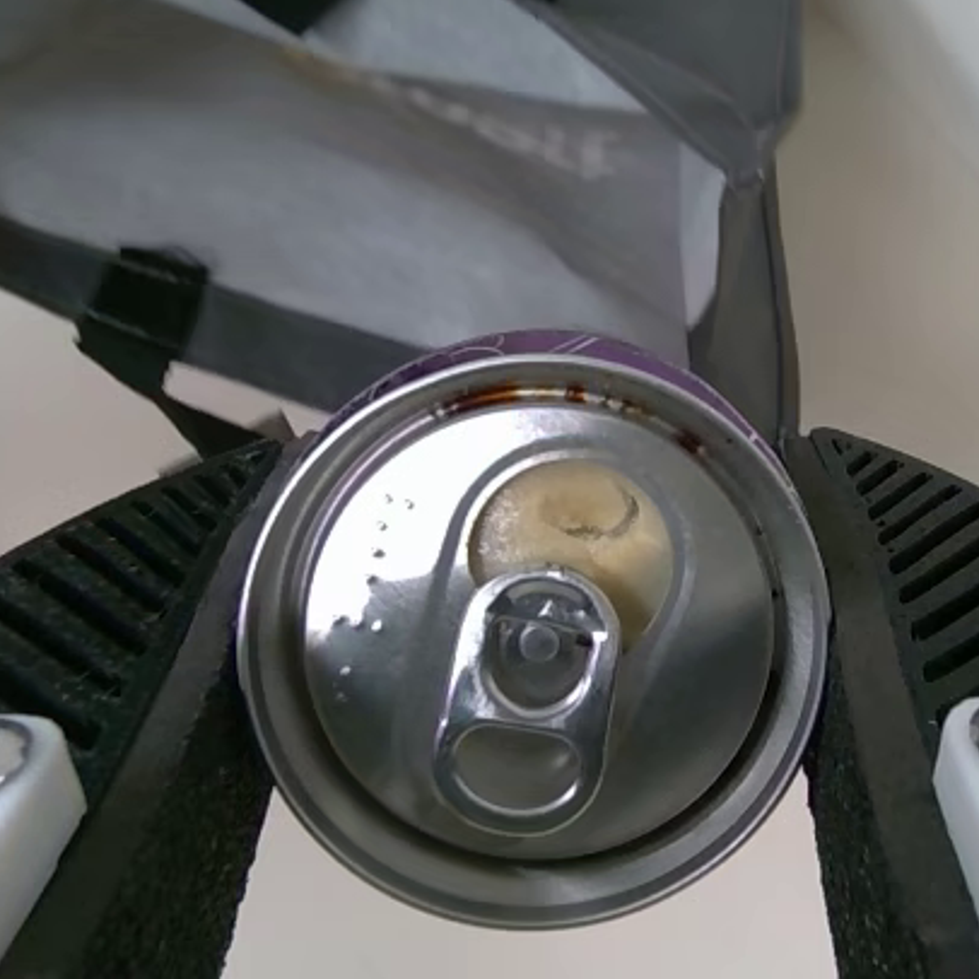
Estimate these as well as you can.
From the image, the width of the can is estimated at 5.5 cm.
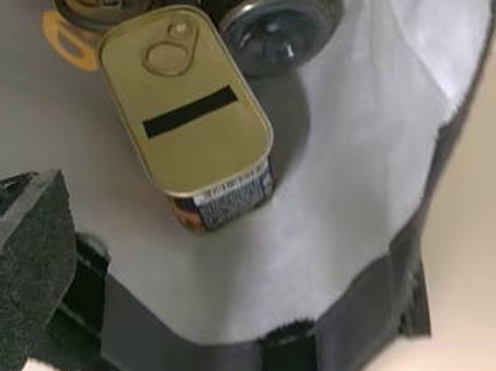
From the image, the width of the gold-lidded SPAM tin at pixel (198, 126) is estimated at 5.5 cm.
